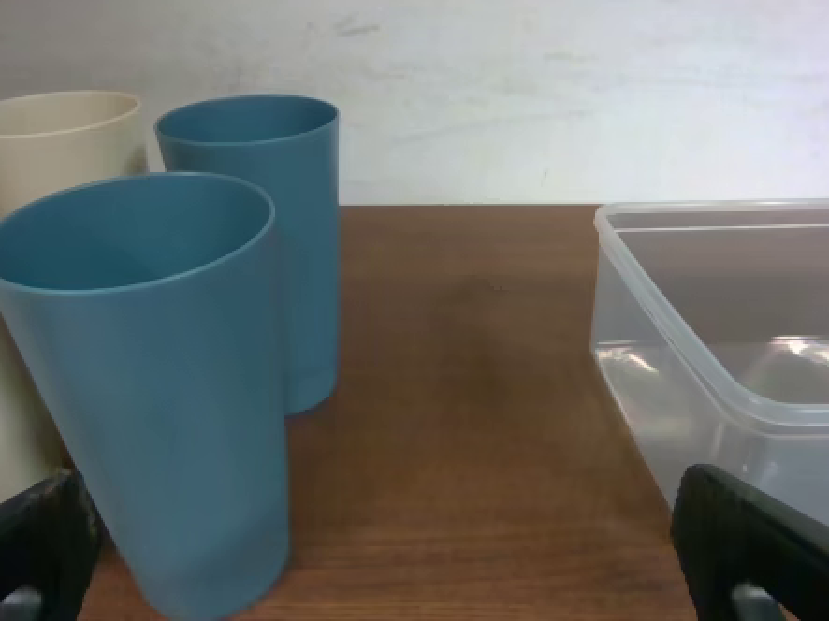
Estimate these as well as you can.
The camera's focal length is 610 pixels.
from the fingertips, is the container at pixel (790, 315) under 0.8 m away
yes
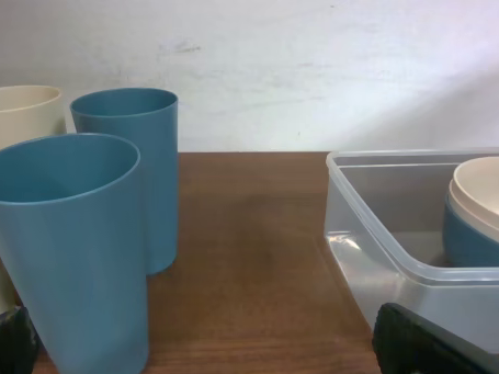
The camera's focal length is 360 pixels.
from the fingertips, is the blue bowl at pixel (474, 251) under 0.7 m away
yes
